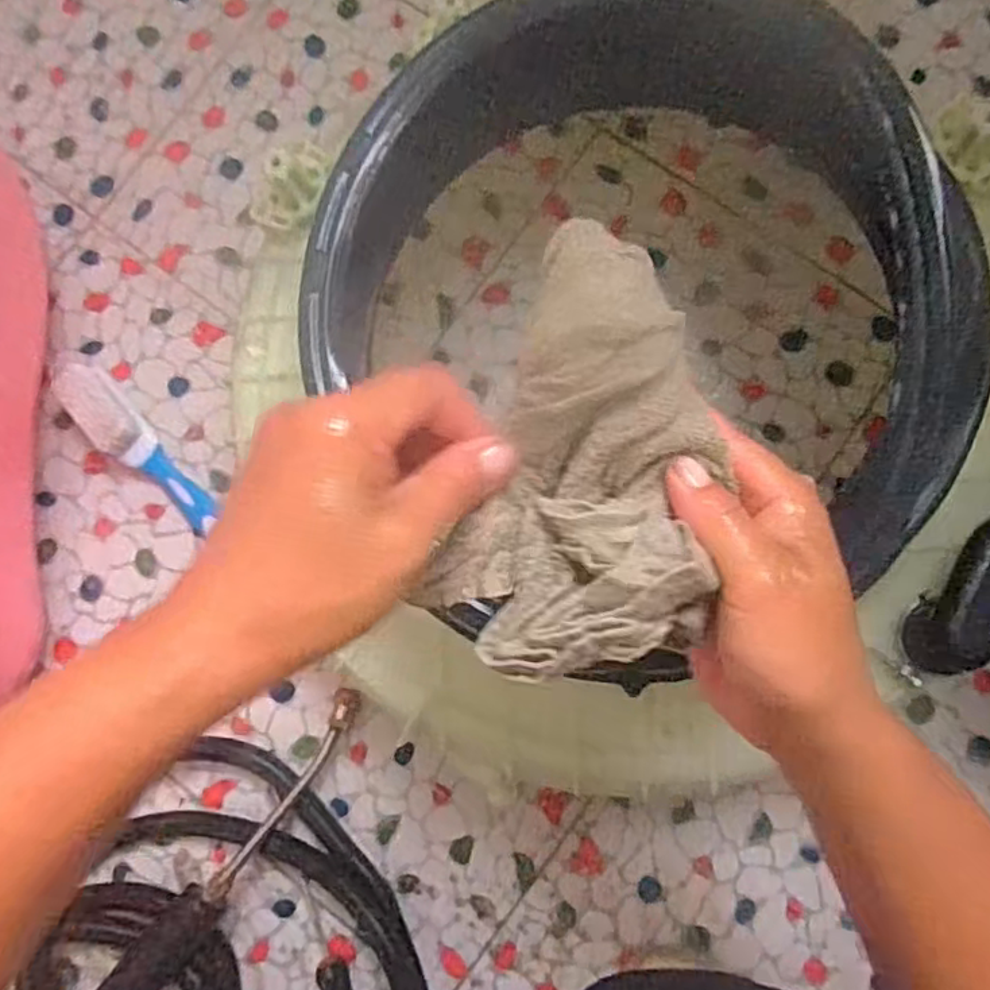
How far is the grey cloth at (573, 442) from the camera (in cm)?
25.9
